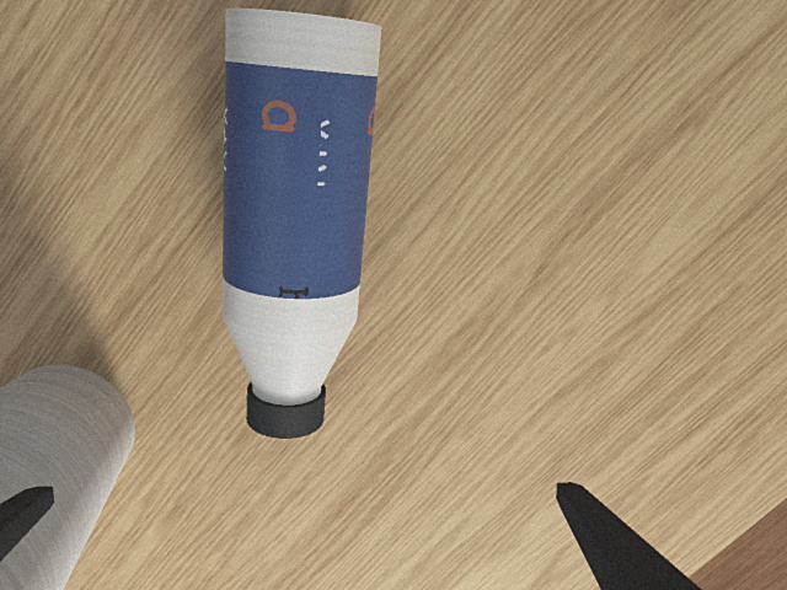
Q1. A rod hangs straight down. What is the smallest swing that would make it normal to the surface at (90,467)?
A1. 84 deg

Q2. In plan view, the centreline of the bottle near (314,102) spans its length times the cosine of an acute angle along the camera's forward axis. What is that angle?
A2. 5 deg

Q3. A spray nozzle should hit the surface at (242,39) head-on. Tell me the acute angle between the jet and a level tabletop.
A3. 50 deg

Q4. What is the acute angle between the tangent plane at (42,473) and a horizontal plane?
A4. 84 deg

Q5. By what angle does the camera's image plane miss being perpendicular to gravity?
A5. 19 deg

